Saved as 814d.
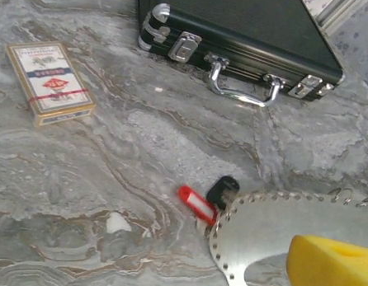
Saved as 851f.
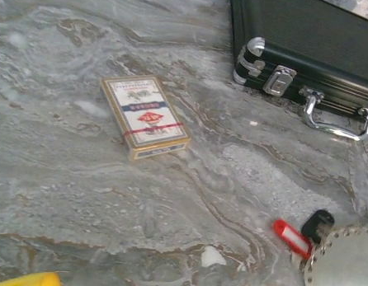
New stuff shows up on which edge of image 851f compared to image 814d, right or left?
Left

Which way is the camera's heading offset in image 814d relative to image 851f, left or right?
Right

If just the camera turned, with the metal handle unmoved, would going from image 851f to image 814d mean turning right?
Yes

